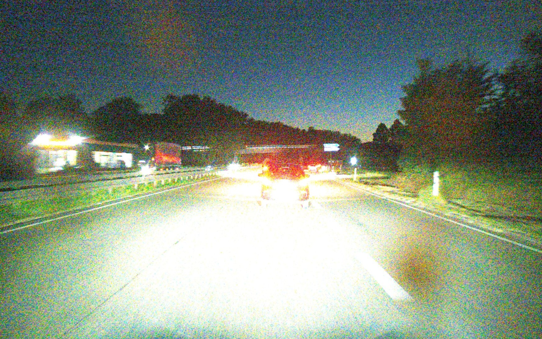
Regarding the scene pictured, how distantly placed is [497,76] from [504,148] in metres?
11.5

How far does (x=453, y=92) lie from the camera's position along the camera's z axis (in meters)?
27.2

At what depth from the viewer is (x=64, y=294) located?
6258 millimetres

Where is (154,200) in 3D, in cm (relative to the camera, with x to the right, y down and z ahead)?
(-444, 114, 2055)

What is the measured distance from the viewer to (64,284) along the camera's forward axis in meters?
6.71

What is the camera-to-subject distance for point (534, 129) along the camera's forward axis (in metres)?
19.5

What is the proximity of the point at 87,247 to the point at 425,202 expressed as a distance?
13.3 metres

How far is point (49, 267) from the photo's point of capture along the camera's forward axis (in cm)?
774

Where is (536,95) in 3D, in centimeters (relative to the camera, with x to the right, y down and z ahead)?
(828, -219, 1654)

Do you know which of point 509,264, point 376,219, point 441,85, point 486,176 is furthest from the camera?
point 441,85

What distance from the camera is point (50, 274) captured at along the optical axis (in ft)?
23.7

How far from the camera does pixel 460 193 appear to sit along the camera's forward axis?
23.6 m

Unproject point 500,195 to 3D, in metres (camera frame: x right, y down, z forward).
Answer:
(8.60, 0.94, 20.01)

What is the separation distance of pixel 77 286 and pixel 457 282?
4.83 meters

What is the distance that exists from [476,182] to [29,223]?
17711mm

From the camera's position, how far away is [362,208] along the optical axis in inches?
728

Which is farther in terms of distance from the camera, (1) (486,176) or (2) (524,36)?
(1) (486,176)

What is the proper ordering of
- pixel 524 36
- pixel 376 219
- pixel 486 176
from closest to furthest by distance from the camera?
pixel 376 219 < pixel 524 36 < pixel 486 176

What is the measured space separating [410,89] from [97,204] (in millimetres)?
19309

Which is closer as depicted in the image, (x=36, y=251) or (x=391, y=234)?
(x=36, y=251)

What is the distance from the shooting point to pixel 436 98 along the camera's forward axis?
1170 inches

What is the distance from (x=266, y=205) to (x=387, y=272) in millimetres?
9485
